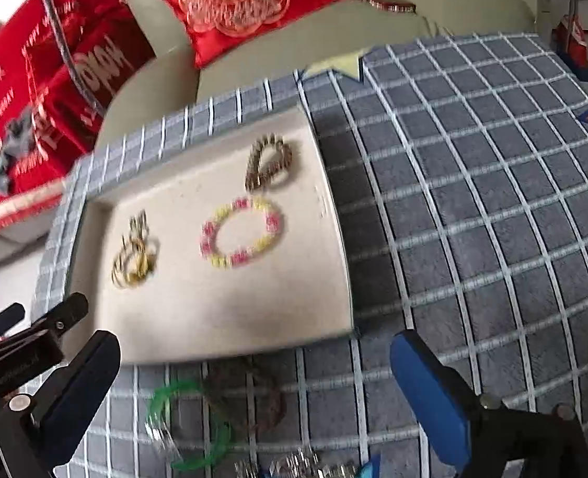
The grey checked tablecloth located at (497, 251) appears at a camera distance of 0.200 meters.
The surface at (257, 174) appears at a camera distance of 0.291 meters.
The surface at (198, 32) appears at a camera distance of 0.643 meters.
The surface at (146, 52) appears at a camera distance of 1.048 meters.
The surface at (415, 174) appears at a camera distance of 0.249 meters.
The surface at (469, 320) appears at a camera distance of 0.188 meters.
